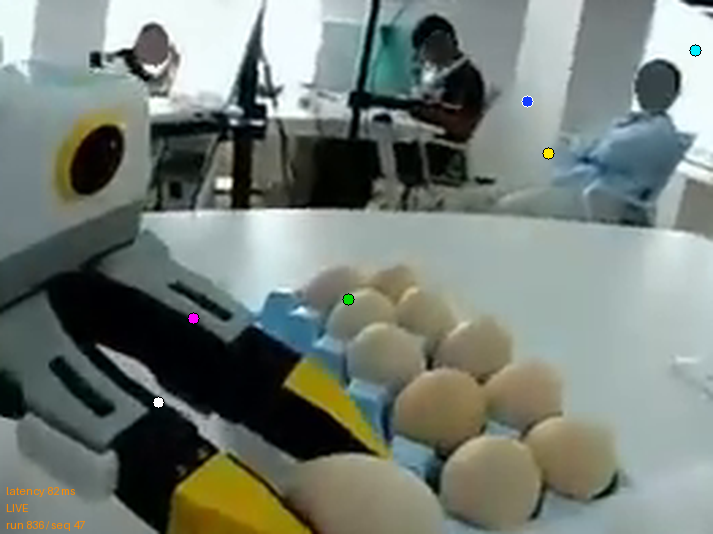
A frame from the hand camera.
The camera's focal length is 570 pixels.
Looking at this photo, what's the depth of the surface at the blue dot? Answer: The surface at the blue dot sits about 438.1 cm away.
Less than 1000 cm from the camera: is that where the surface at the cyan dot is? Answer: Yes
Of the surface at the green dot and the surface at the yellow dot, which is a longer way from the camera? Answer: The surface at the yellow dot is more distant.
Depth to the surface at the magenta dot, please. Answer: Estimated at 19.3 cm.
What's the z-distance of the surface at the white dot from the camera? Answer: It's roughly 15.8 cm from the lens.
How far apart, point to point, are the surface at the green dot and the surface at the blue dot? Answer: It's about 448.3 cm.
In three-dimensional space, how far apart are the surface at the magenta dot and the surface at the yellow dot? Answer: roughly 435.4 cm
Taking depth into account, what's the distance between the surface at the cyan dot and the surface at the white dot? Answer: Best guess: 672.3 cm.
